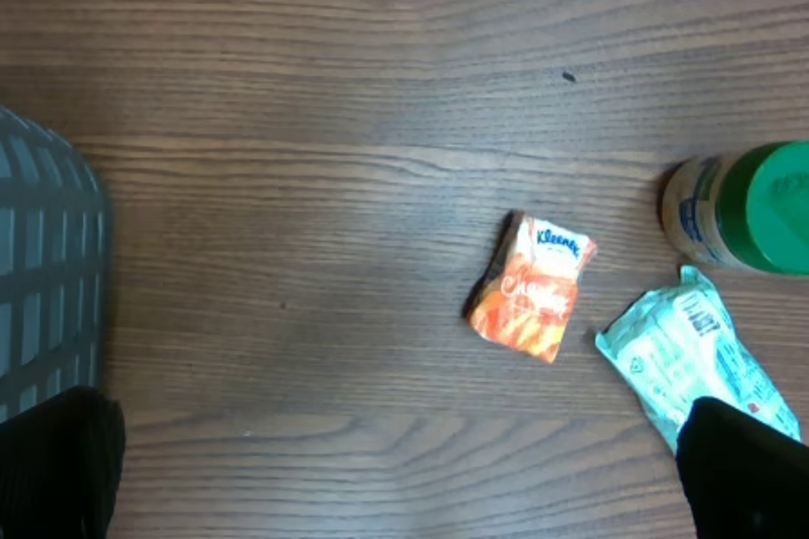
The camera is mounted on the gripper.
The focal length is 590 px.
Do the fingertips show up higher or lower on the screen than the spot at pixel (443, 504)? Higher.
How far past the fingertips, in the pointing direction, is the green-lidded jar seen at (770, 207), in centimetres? Roughly 18.0 centimetres.
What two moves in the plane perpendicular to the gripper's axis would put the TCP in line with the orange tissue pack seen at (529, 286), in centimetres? Right: 7.4 centimetres, down: 10.7 centimetres.
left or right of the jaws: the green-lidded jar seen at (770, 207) Right.
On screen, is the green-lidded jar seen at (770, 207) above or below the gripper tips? Above.
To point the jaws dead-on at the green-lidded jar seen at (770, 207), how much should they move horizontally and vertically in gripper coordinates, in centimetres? Right: 17.7 centimetres, down: 4.6 centimetres.
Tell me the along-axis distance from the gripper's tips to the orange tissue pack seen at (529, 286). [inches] Roughly 8.0 inches.
